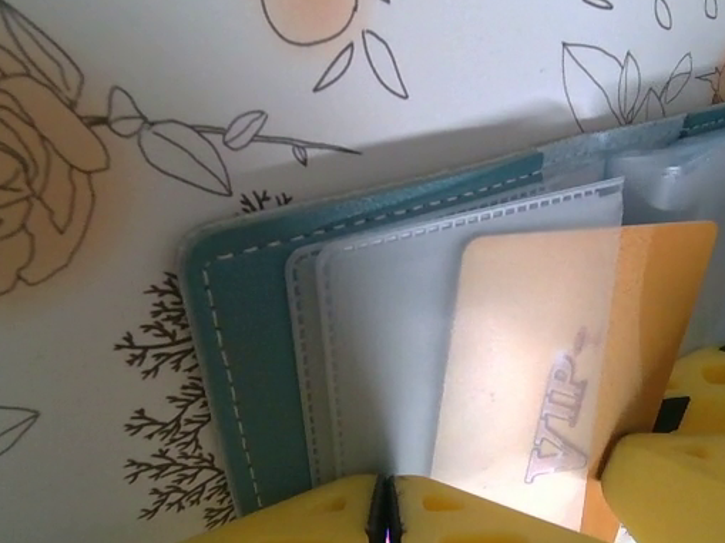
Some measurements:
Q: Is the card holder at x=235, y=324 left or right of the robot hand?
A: left
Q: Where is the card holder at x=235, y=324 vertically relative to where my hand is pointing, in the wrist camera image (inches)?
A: 1.5 up
